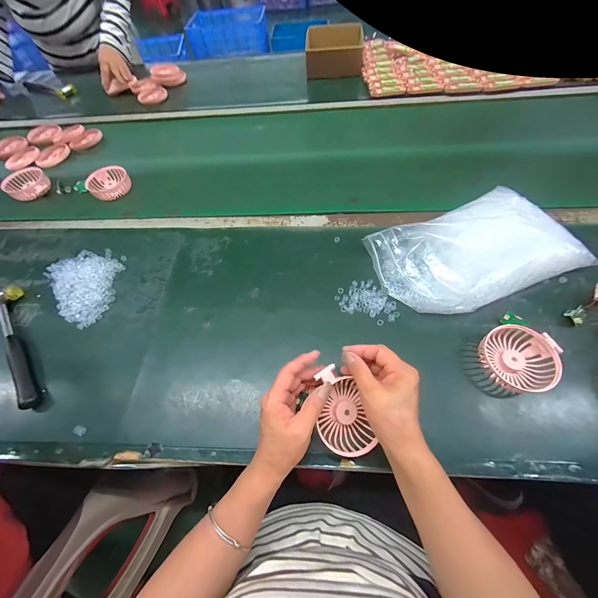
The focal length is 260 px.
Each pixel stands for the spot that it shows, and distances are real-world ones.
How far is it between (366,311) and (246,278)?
8.39 inches

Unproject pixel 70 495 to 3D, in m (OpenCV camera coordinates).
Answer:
(-0.442, 0.380, 0.512)

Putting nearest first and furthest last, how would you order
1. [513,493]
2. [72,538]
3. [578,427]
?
[578,427] → [72,538] → [513,493]

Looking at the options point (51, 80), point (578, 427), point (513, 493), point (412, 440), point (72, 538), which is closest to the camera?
point (412, 440)

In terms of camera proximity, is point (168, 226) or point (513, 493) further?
point (513, 493)

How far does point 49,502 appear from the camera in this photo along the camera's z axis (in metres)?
0.486

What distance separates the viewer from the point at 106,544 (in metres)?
0.902

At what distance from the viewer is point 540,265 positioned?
39.5 cm

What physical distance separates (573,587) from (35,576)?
3.082 feet

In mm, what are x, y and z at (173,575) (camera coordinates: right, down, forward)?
(-126, 277, 266)

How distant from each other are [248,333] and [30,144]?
0.930 m

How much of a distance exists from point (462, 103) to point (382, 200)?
45.9cm

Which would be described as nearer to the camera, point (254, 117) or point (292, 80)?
point (254, 117)

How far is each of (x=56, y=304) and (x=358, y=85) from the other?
3.291 feet

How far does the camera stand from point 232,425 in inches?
13.96

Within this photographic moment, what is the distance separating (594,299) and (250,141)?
0.799 meters

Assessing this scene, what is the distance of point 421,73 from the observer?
795 millimetres

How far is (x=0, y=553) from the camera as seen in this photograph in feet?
1.293

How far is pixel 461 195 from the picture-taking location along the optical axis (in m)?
0.547

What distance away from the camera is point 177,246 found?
0.517 meters

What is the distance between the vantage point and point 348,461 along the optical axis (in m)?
0.332

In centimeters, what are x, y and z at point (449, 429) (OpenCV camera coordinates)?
(20.0, 17.4, 35.2)

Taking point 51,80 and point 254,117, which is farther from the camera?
point 51,80
